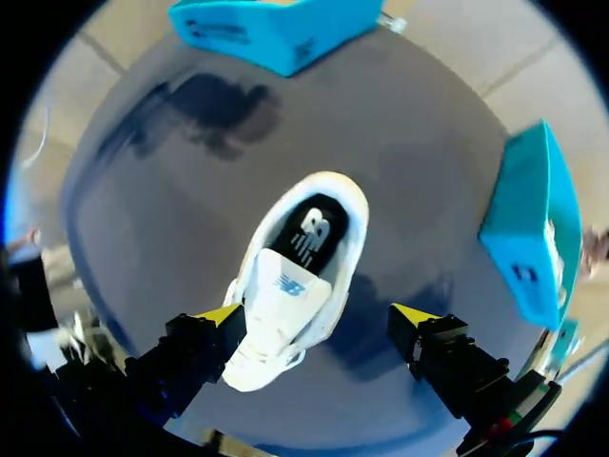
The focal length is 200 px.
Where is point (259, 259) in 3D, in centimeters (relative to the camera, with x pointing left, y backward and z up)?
(4.7, -15.4, -2.0)

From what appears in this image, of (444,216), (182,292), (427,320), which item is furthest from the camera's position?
(444,216)

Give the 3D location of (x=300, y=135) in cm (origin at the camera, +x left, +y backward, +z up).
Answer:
(2.4, -24.9, 13.4)

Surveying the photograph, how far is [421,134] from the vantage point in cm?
26.0

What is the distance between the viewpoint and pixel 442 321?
0.07 metres

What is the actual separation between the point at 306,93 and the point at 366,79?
110 mm

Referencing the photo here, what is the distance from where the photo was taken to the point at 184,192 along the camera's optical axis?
0.784 ft

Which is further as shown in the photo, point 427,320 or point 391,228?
point 391,228

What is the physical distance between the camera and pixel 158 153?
0.771 feet

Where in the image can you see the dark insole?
(314, 233)

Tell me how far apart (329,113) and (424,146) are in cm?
15.5

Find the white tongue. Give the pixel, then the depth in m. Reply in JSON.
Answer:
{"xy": [286, 288], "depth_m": 0.152}

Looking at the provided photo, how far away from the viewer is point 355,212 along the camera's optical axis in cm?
14.9

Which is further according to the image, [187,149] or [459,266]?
[459,266]

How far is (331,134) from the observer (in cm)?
25.2

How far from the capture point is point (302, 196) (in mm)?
159

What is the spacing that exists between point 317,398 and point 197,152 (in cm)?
42.8

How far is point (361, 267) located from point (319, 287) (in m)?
0.11

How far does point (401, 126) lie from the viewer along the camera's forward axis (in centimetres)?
25.8
